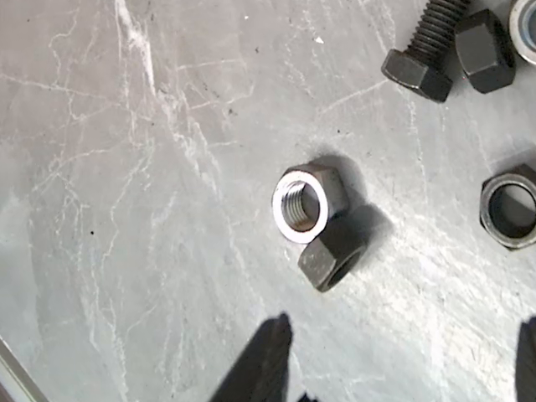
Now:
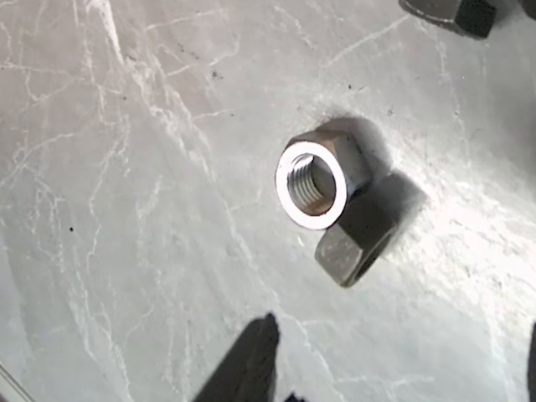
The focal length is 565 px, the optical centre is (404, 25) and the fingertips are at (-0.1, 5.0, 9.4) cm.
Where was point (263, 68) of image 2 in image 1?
[270, 109]
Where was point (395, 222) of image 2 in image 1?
[365, 244]
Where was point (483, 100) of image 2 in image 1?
[440, 151]
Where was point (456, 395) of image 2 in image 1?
[401, 393]
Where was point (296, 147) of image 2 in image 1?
[291, 175]
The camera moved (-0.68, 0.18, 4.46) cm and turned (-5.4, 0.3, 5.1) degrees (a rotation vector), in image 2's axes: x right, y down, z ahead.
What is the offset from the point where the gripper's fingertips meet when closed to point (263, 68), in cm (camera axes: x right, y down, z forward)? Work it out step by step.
Match in image 1: (270, 109)
Lens distortion: small
Without the rotation = (270, 109) rotated by (5.4, -0.3, -5.1) degrees = (274, 67)
Disparity in x = 274 − 263 = 11 px
Pixels from centre = 274 − 404 = -130 px
Depth = (focal length × move right − pixels from centre × move ahead) ÷ disparity = (565 × (-0.68) − (-130) × 4.46) ÷ 11 = (-384.2 − (-579.8)) ÷ 11 = 195.6 ÷ 11 = 17.8 cm
Right of the camera = (x − centre x) × depth ÷ focal length = (263 − 404) × 17.8 ÷ 565 = -4.4 cm
Down from the camera = (y − centre y) × depth ÷ focal length = (68 − 25) × 17.8 ÷ 565 = 1.4 cm
From the fingertips = (right, down, depth) − fingertips = (-4.4, 1.4, 17.8) − (-0.1, 5.0, 9.4) = (-4.3, -3.6, 8.4) cm
Is that point where the fingertips would close? no
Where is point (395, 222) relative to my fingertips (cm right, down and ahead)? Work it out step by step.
Match in image 1: (365, 244)
Lens distortion: small, but non-square pixels can throw off triangulation
Depth ≈ 16.0 cm
Right of the camera ≈ -0.2 cm
Down from the camera ≈ 5.3 cm
From the fingertips = (right, down, depth) − fingertips = (-0.2, 5.3, 16.0) − (-0.1, 5.0, 9.4) = (-0.1, 0.3, 6.6) cm
Is that point where the fingertips would close? no
